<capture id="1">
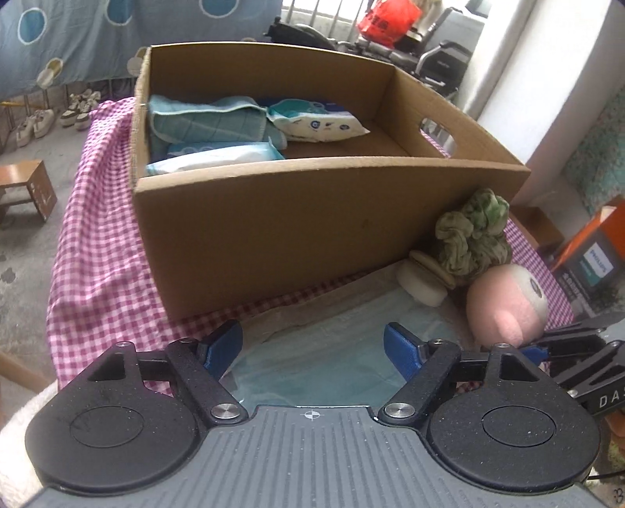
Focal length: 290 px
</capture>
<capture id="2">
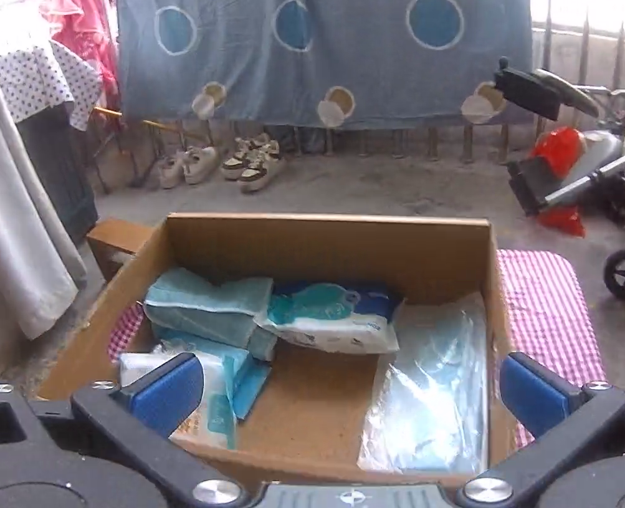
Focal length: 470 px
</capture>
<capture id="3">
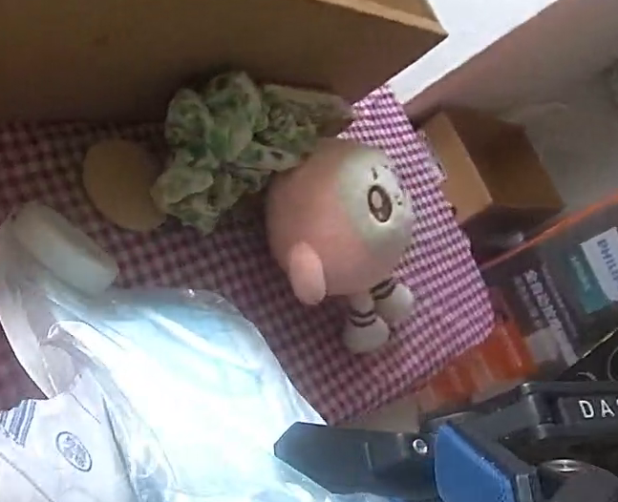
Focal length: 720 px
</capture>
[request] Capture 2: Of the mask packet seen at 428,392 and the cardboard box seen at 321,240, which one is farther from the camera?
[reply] The cardboard box.
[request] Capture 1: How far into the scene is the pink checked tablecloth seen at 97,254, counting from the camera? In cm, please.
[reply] 18.3 centimetres.
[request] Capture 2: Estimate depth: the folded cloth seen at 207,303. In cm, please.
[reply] 47.6 centimetres.
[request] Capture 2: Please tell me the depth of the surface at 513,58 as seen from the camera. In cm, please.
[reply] 141.0 centimetres.
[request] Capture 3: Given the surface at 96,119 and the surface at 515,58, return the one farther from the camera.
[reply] The surface at 515,58.
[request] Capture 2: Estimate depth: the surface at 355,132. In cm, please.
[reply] 181.8 centimetres.
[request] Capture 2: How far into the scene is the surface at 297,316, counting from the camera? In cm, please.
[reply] 45.8 centimetres.
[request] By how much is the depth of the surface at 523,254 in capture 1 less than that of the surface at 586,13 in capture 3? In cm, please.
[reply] 77.2 centimetres.
